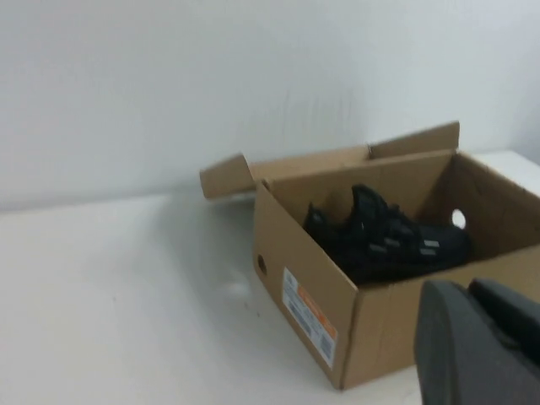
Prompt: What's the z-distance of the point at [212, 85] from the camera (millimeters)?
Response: 750mm

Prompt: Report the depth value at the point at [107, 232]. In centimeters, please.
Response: 71.9cm

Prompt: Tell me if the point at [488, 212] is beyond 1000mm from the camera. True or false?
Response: false

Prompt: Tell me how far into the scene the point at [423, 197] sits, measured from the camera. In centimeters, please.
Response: 72.7cm

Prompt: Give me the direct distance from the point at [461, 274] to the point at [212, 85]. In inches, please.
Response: 17.6in

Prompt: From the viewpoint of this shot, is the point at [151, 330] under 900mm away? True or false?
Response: true

